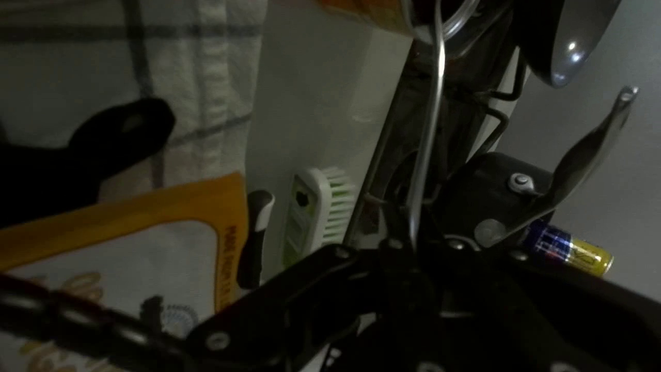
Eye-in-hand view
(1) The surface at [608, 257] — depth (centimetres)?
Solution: approximately 36.9 cm
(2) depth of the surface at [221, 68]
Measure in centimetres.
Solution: approximately 13.0 cm
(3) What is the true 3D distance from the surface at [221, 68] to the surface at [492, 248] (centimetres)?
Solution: approximately 27.5 cm
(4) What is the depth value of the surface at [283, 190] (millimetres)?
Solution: approximately 248 mm
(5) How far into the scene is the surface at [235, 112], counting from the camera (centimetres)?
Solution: approximately 14.7 cm
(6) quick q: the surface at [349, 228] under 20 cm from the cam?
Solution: no
